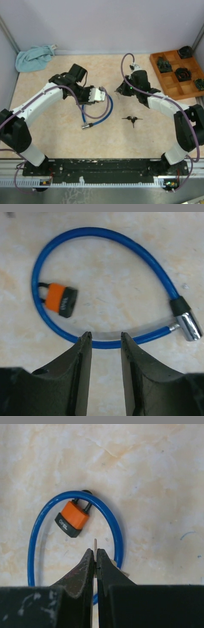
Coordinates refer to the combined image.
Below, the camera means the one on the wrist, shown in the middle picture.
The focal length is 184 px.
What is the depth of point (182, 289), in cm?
25.0
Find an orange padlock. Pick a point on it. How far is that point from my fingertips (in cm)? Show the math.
Where the fingertips would meet: pixel (106, 338), depth ≈ 14.9 cm
Orange padlock: pixel (60, 299), depth ≈ 27.0 cm
Ahead = object depth - fingertip depth = 27.0 - 14.9 = 12.1 cm
Right of the fingertips ≈ -6.8 cm
Down from the fingertips ≈ -4.0 cm
Straight-line distance = sqrt(ahead^2 + right^2 + down^2) = sqrt(12.1^2 + (-6.8)^2 + (-4.0)^2) = 14.4 cm
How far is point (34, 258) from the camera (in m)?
0.286
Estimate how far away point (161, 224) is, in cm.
23.4
